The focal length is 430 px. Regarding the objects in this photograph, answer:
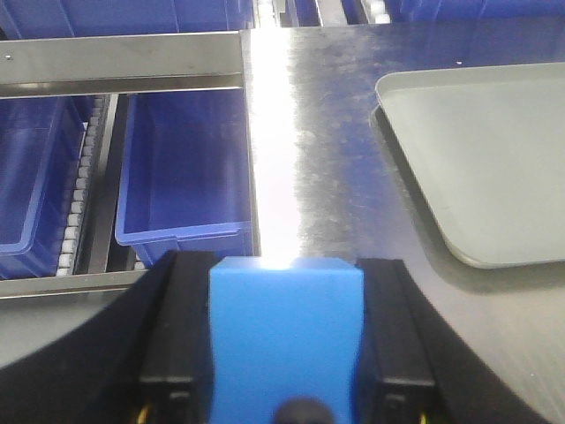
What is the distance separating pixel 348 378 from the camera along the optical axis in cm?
10.0

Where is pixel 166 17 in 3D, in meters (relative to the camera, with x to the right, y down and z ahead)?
(-0.134, -0.218, 0.542)

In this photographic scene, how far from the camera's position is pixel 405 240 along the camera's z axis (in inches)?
13.36

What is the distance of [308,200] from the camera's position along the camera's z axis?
0.366 meters

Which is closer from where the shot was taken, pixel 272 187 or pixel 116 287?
pixel 272 187

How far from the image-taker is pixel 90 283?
3.179 feet

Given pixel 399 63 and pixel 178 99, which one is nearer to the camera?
pixel 399 63

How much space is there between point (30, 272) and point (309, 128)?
782mm

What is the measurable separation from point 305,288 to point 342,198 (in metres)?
0.276

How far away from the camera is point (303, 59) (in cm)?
50.8

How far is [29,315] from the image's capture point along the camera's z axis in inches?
43.30

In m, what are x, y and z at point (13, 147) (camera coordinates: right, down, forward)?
(-0.670, -0.120, 1.125)

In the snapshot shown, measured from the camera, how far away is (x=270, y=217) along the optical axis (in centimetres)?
35.3

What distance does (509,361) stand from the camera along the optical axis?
0.284 meters

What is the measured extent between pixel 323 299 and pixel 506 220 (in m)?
0.299

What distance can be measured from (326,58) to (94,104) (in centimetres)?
97.0

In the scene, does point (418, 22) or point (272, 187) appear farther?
point (418, 22)

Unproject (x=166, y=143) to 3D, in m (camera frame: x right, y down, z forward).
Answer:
(-0.300, -0.139, 1.205)

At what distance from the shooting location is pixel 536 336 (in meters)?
0.295

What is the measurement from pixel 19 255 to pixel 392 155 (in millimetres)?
770

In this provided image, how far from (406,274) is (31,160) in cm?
118.6

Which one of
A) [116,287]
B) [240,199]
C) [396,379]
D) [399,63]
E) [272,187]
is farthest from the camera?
[240,199]

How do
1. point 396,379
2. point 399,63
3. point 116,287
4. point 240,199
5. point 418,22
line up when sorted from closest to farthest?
1. point 396,379
2. point 399,63
3. point 418,22
4. point 116,287
5. point 240,199
